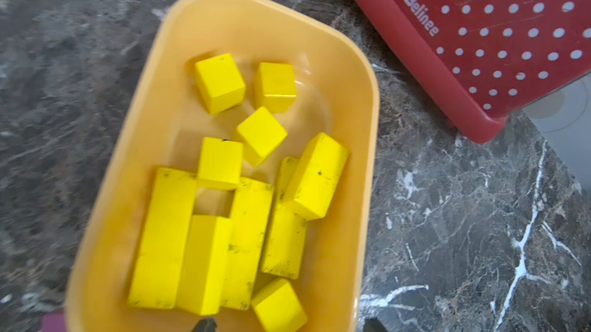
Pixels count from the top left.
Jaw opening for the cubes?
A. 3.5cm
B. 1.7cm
A.

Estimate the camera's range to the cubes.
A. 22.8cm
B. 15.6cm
A.

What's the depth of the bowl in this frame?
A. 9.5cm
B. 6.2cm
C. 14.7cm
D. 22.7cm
D.

